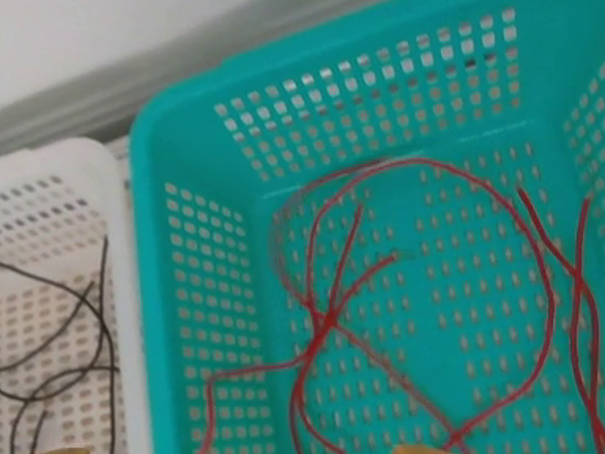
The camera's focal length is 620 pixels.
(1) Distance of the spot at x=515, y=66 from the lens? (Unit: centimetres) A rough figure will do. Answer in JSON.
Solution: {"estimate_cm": 36}
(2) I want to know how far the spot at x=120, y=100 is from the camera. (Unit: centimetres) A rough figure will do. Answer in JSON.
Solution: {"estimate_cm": 53}
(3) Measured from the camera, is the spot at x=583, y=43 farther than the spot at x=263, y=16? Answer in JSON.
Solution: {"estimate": false}
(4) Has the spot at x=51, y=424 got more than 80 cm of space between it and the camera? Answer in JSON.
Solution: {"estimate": false}
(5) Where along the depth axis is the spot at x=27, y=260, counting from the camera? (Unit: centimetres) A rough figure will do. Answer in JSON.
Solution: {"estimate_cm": 45}
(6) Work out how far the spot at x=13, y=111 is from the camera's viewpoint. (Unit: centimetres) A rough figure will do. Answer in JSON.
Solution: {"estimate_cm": 51}
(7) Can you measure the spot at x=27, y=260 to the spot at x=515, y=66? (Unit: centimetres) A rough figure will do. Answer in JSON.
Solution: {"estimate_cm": 35}
